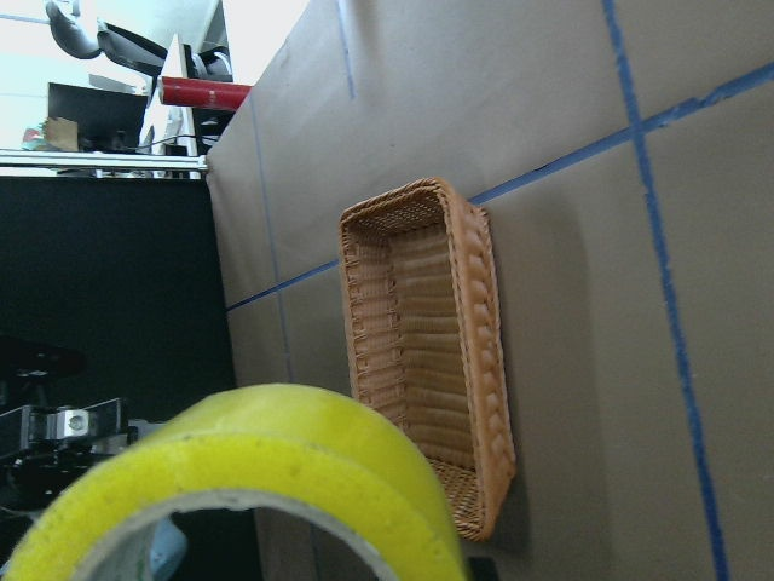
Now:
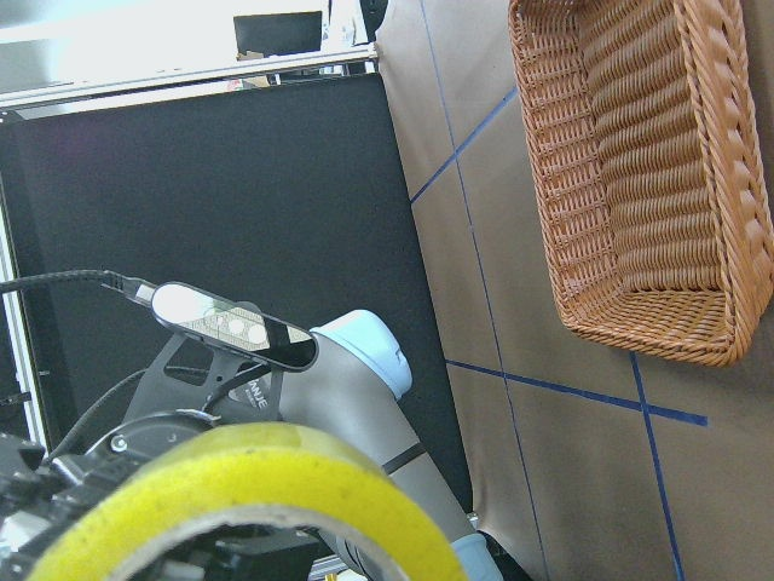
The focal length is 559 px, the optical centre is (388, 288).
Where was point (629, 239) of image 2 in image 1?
[418, 414]
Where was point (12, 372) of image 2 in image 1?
out of view
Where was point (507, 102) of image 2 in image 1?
[329, 267]
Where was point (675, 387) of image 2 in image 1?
hidden
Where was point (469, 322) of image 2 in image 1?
hidden
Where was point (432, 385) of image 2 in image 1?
hidden
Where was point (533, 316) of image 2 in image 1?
hidden
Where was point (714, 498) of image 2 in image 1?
out of view
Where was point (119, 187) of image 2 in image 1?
out of view
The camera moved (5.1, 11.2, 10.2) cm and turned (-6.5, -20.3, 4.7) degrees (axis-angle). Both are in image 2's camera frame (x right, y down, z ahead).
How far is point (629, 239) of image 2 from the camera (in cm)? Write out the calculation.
In image 1: (418, 414)
Lens distortion: small
Corrected for the turn = (418, 414) rotated by (6.5, 20.3, -4.7) degrees = (636, 345)
Shift in y = 345 - 239 = 106 px
Pixels from centre = 345 - 288 = 57 px
Depth = (focal length * move down - pixels from centre * move ahead) / shift = (559 * 11.2 - 57 * 10.2) / 106 = (6260.8 - 581.4) / 106 = 5679.4 / 106 = 53.6 cm
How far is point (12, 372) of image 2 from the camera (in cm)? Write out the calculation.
In image 1: out of view, so can't triangulate
Estimated depth ≈ 118.7 cm
